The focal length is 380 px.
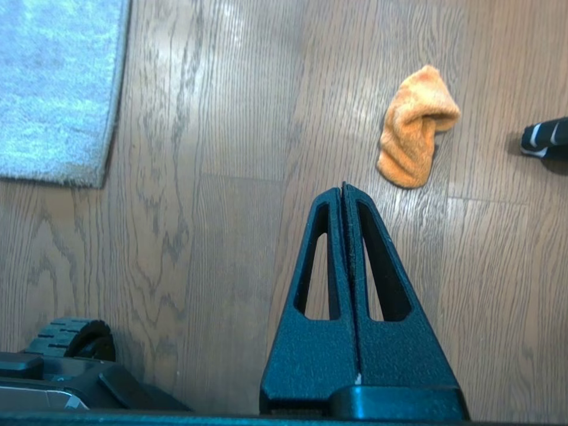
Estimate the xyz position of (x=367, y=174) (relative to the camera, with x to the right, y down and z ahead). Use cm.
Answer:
(12.6, -5.8, 57.3)

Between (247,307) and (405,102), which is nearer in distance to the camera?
(405,102)

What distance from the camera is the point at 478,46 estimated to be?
57.1 cm

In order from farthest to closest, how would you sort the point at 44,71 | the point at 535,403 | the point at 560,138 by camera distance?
the point at 44,71 → the point at 535,403 → the point at 560,138

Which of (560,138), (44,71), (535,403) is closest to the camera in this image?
(560,138)

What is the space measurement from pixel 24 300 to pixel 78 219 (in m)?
0.149

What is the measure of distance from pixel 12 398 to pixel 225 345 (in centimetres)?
27.8

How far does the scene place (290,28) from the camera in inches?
23.25

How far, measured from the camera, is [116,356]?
1.959 feet

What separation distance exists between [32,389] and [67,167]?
339mm

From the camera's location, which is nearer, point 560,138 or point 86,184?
point 560,138

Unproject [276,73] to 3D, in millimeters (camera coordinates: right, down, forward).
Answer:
(-12, -214, 590)

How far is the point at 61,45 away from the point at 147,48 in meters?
0.131

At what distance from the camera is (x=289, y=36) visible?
0.590m

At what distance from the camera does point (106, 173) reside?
60.8cm

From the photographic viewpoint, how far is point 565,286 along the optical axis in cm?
55.2

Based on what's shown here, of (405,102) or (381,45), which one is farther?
(381,45)

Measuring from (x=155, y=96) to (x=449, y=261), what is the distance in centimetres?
51.8

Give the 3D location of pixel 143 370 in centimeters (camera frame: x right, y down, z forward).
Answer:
(-21.3, 23.9, 59.3)

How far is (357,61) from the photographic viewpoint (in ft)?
1.904

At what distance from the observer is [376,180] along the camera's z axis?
0.571 meters

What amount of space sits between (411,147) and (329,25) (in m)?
0.235

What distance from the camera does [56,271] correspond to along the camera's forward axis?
61.1 cm
